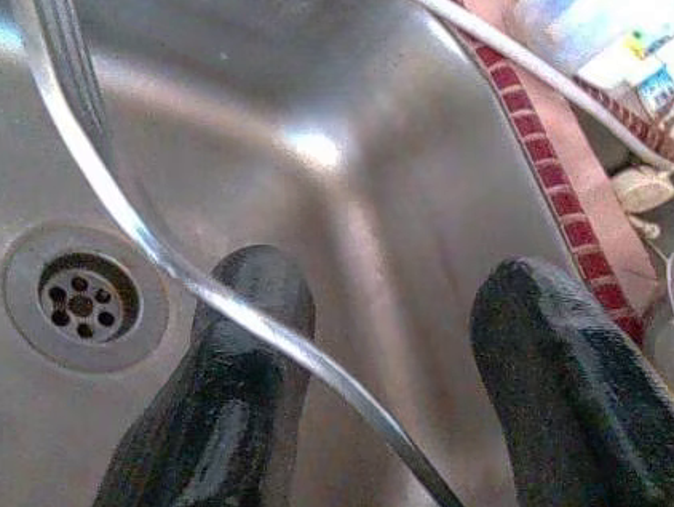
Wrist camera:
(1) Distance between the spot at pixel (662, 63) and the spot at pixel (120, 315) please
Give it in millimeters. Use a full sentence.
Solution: In the real scene, the spot at pixel (662, 63) and the spot at pixel (120, 315) are separated by 550mm, point to point.
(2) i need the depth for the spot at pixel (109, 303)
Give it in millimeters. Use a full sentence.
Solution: The spot at pixel (109, 303) appears at a camera distance of 321mm.
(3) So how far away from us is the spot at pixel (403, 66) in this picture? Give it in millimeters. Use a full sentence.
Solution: Seen from the camera, the spot at pixel (403, 66) lies at a depth of 399mm.
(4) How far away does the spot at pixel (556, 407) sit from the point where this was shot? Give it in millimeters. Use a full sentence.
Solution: Along the camera's viewing axis, the spot at pixel (556, 407) is 70mm out.
